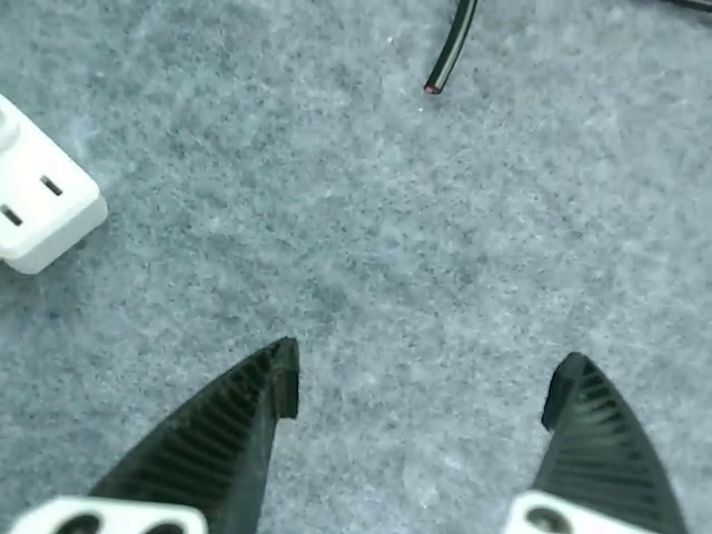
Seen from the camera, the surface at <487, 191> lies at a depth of 161 millimetres.
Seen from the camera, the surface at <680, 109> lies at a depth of 164 millimetres.
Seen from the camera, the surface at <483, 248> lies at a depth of 161 millimetres.
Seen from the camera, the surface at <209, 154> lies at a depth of 160 millimetres.
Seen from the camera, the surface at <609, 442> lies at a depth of 88 millimetres.
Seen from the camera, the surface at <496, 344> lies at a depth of 161 millimetres.
